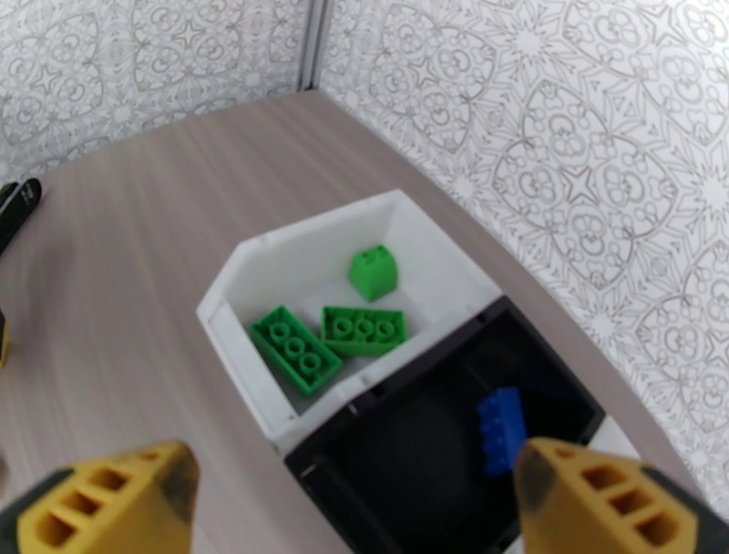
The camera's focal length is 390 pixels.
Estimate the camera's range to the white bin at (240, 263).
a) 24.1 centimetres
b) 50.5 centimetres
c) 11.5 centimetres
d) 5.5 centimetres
a)
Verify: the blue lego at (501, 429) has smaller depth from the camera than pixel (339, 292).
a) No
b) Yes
b)
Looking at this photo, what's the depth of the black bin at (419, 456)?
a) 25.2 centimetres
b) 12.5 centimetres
a)
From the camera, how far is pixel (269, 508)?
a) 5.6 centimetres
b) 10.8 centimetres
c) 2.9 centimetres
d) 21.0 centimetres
d)
